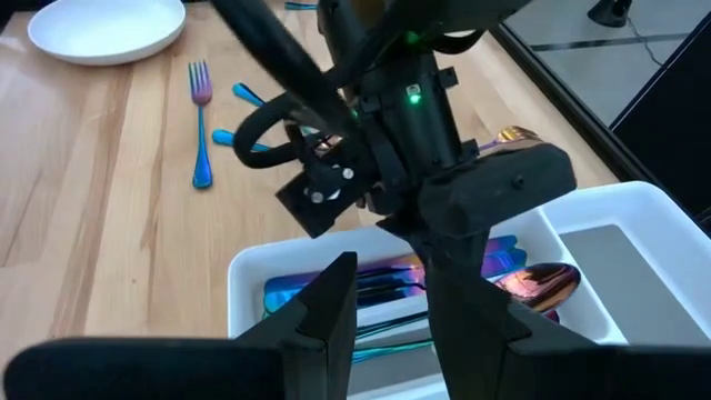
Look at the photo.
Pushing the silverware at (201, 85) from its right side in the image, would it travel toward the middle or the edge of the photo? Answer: the edge
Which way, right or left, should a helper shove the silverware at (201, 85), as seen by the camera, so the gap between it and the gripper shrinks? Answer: right
